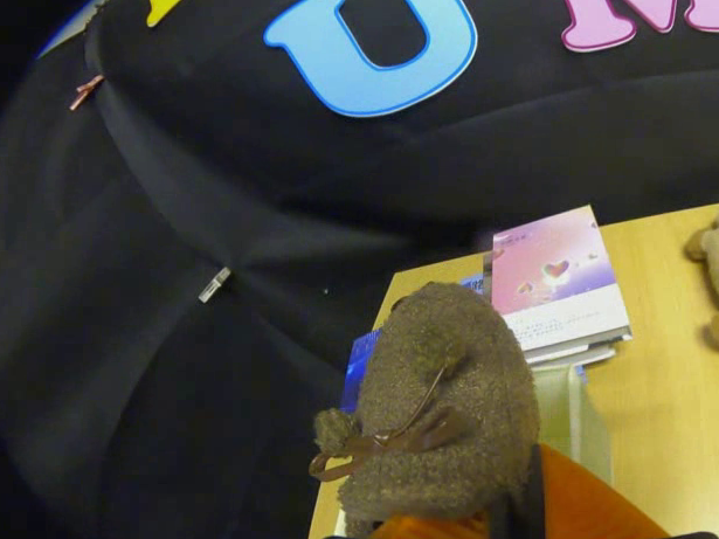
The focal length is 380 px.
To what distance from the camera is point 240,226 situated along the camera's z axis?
2.927 feet

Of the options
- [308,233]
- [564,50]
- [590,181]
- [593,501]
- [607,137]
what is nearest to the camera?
[593,501]

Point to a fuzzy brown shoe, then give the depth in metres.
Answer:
(443, 417), 0.114 metres

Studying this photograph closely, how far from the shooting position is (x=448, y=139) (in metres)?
0.60

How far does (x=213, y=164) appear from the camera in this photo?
0.81 metres

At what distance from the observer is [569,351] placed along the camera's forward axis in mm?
349

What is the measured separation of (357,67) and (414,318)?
565mm

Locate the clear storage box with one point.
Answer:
(579,417)

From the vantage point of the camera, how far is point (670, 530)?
0.19 m

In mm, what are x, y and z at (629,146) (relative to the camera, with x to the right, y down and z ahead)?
(407, -244, 475)

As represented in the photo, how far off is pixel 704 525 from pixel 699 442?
10.8 cm

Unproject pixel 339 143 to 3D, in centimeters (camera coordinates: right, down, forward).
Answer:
(-5.3, -25.9, 67.6)

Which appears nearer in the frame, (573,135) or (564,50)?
(564,50)

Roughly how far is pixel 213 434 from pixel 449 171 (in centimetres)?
83.8

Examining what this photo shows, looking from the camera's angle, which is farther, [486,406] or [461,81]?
[461,81]

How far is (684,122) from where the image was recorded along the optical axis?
15.78 inches

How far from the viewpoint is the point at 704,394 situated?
259 millimetres

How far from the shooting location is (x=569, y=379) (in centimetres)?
23.9

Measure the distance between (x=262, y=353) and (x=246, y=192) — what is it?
0.44 metres
